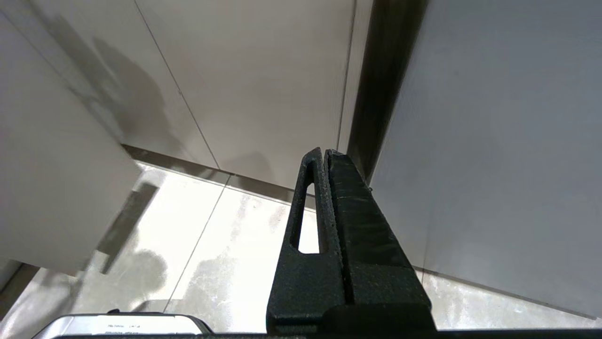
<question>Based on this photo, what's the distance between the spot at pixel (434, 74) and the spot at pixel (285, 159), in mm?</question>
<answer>~430 mm</answer>
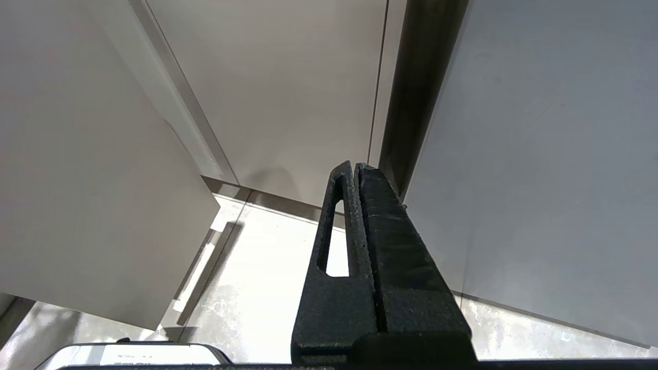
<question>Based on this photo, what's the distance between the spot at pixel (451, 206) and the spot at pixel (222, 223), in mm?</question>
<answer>~648 mm</answer>
